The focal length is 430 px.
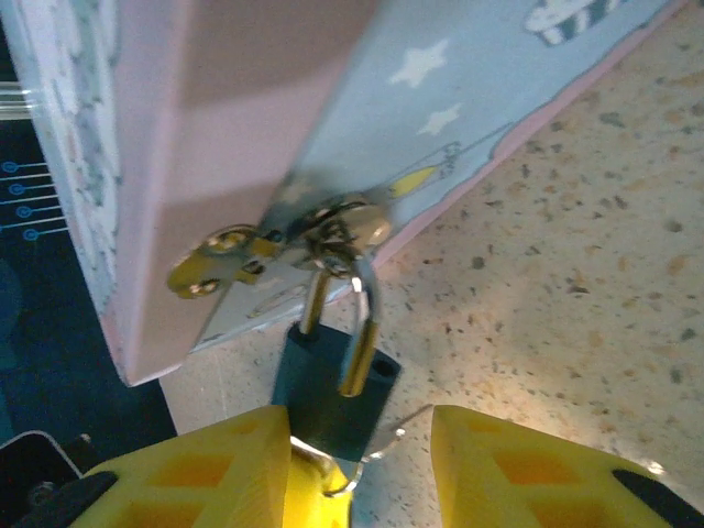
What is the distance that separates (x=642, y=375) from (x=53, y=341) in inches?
27.56

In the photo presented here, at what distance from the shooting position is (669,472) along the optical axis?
0.266 ft

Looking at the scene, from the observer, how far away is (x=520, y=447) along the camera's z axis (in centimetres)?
7.1

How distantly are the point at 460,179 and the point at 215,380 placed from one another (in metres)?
0.29

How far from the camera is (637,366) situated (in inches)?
3.19

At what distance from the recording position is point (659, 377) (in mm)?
78

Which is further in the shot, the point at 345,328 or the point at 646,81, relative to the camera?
the point at 345,328

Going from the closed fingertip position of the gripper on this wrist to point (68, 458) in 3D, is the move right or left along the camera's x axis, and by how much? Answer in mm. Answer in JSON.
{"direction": "left", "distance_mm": 103}

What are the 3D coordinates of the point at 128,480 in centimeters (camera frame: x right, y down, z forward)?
(-3.3, 3.1, 6.3)

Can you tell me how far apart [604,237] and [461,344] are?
0.158ft

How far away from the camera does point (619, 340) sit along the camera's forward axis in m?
0.08

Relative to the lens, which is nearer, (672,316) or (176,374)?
(672,316)

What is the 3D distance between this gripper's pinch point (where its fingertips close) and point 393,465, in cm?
7.6

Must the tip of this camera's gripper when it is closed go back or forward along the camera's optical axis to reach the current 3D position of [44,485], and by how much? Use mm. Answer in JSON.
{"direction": "forward", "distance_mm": 47}

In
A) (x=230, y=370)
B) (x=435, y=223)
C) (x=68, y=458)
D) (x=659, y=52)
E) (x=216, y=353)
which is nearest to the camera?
(x=659, y=52)

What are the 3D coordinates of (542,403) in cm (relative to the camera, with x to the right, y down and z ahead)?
(4.4, 3.1, 10.0)

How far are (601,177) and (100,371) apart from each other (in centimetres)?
68.5

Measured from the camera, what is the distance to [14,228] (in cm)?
61.3

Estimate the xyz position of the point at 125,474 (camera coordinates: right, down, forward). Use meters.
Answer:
(-0.034, 0.031, 0.064)

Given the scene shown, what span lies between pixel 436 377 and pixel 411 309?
2.1 centimetres

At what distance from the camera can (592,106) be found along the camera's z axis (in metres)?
0.08

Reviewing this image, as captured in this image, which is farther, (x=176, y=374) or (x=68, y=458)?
(x=176, y=374)

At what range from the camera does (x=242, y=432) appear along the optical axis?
0.08m

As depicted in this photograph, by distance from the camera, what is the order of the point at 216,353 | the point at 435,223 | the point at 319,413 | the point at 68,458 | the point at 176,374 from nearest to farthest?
the point at 319,413
the point at 435,223
the point at 68,458
the point at 216,353
the point at 176,374

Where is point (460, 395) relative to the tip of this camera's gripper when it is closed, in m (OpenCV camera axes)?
(0.029, 0.001, 0.028)

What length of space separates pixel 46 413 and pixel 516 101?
69.0cm

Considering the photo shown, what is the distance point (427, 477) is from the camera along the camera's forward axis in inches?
5.63
